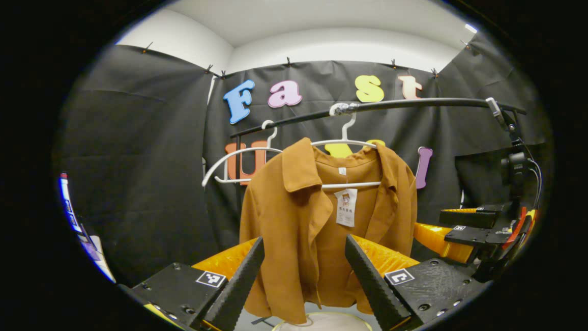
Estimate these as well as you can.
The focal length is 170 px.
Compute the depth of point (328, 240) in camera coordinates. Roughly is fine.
The depth is 31 cm.
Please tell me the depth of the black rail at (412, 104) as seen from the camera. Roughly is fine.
It's roughly 22 cm from the lens.
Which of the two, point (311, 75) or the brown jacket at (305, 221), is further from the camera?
Point (311, 75).
